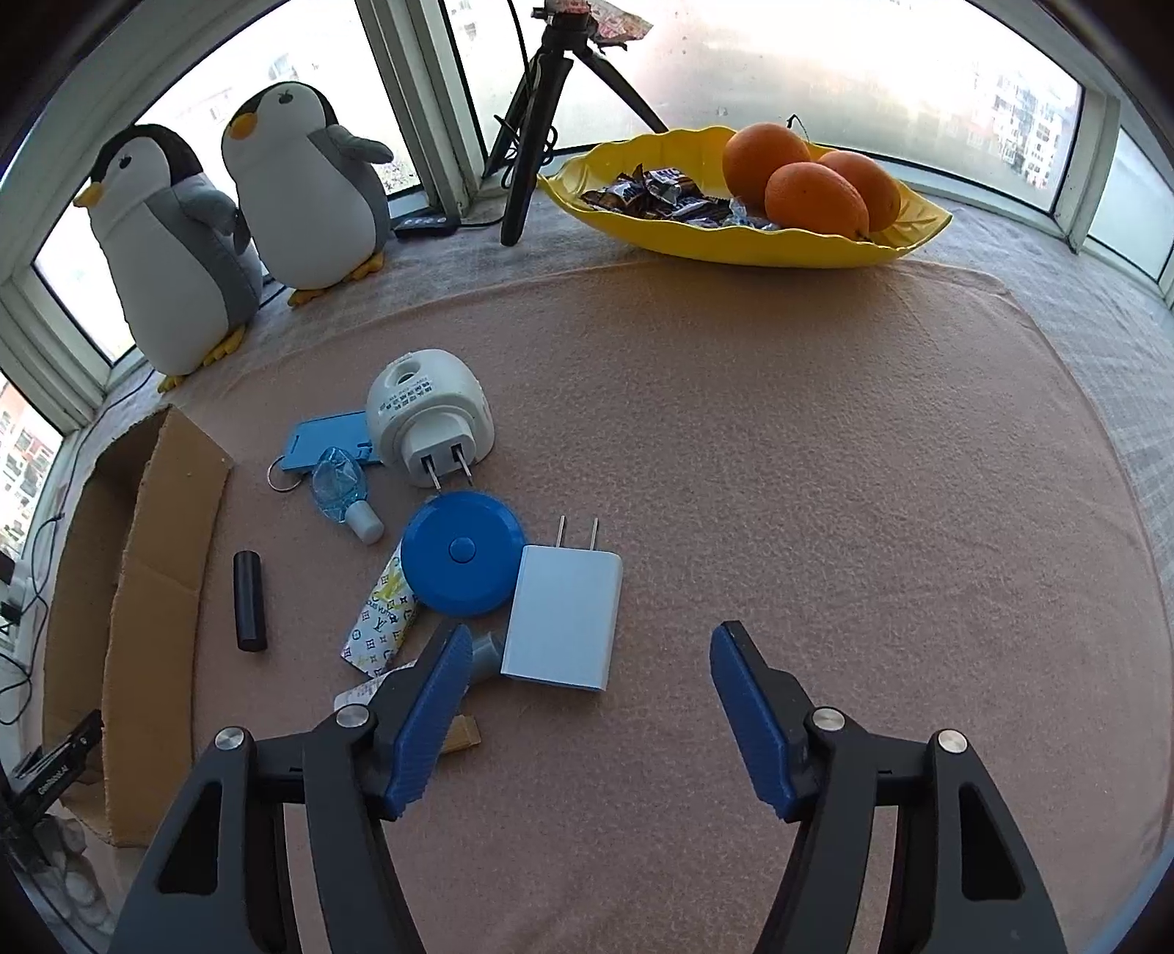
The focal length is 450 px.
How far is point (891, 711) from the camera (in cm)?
12.8
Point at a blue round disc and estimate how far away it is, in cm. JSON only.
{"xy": [462, 552], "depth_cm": 16.3}
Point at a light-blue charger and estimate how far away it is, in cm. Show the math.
Location: (564, 616)
Endpoints: (553, 684), (574, 547)
Size in the image = √((574 - 553)² + (684 - 547)²) = 139 px
Real size ≈ 4.6 cm
Depth = focal length × real size / size in the image = 450 × 4.6 / 139 = 14.9 cm
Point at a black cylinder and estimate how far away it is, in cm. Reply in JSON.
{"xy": [249, 601], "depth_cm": 17.1}
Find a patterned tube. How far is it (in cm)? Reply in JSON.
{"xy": [381, 616], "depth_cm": 16.3}
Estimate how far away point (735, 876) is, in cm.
11.1
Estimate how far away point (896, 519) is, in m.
0.162
